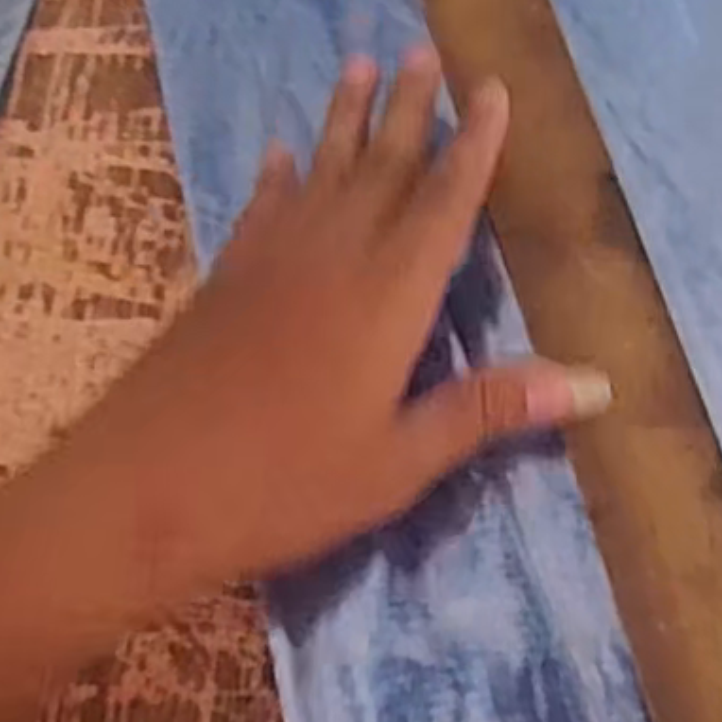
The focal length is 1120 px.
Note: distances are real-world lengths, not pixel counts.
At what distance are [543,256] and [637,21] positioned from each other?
0.10 meters

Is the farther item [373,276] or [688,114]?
[688,114]

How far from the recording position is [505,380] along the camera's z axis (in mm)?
336

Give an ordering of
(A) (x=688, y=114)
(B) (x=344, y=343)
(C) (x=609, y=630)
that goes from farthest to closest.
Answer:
(A) (x=688, y=114), (C) (x=609, y=630), (B) (x=344, y=343)

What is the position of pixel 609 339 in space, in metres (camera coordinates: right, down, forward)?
(0.084, -0.007, 0.374)

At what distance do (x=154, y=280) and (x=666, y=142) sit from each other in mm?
194

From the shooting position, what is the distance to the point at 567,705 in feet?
1.16

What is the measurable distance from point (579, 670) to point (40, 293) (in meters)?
0.23

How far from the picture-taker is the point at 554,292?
382 mm

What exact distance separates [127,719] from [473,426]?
150 millimetres

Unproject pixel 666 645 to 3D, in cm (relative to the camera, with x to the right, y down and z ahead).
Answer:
(9.2, 8.5, 34.1)

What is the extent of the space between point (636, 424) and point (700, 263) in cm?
6.1

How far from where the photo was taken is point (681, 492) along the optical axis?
0.36 metres

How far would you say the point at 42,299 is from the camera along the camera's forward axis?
1.418ft

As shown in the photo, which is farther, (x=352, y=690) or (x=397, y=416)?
(x=352, y=690)

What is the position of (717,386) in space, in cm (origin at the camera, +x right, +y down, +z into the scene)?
(11.8, 0.9, 36.4)

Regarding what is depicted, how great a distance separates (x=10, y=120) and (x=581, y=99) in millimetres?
224

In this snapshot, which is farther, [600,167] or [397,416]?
[600,167]

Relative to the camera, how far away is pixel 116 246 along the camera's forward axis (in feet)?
1.42

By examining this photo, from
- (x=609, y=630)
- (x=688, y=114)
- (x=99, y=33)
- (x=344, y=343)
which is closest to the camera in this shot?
(x=344, y=343)

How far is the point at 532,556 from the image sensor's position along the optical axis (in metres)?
0.36

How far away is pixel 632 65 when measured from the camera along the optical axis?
0.40 m

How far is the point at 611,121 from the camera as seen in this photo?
396mm
